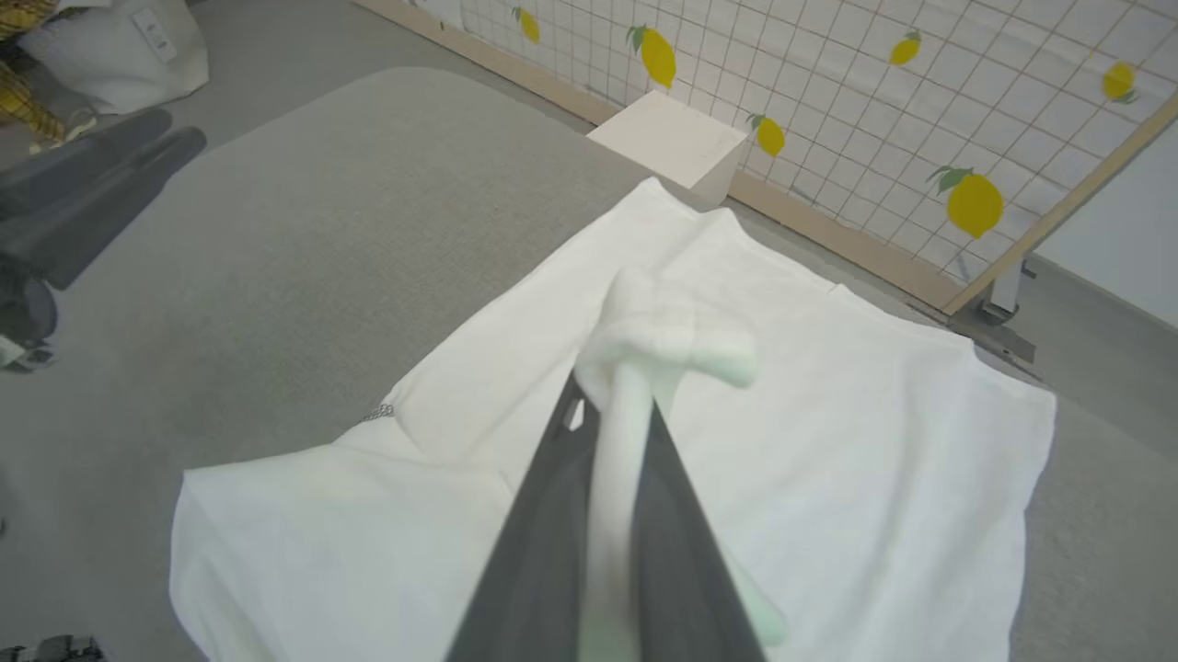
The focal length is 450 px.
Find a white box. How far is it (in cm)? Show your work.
Pixel: (660, 131)
Edges: (618, 113), (734, 171)
Apparent span = sqrt((734 - 618)^2 + (171 - 113)^2) = 130 px
True span: about 24.6 cm
Distance from the camera = focal length * true span / apparent span = 450 * 24.6 / 130 = 85.2 cm
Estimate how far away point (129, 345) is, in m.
0.303
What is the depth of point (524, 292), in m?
0.328
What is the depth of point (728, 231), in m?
0.383
